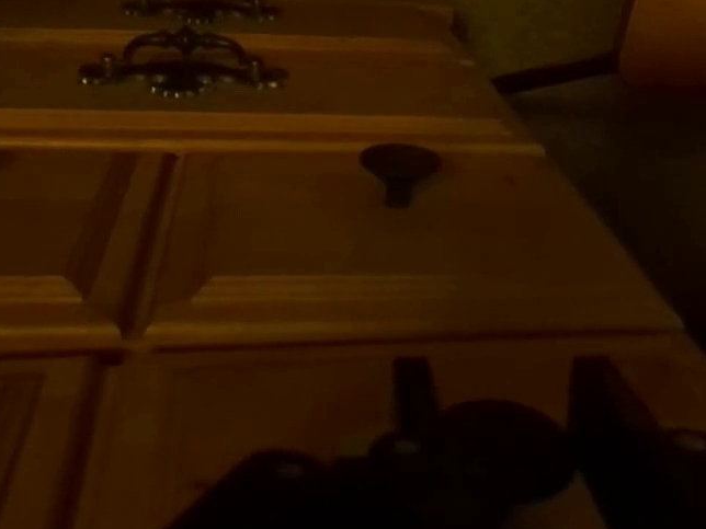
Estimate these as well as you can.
(1) Which is farther away in this picture, the spot at pixel (x=580, y=180) or the spot at pixel (x=127, y=286)?
Solution: spot at pixel (x=580, y=180)
(2) the depth at the spot at pixel (x=186, y=8), in inches? Leave out the unit.
Solution: 22.1
(3) What is the distance between the spot at pixel (x=646, y=415) and the spot at pixel (x=186, y=8), measured point to point, in inches? Leave out the unit.
Solution: 19.5
(4) How far is the spot at pixel (x=646, y=415) from where the picture was taken, in inches? Leave out the unit.
Solution: 5.5
(5) What depth does the camera see the spot at pixel (x=496, y=387) at, in inches? Leave out the unit.
Solution: 8.7
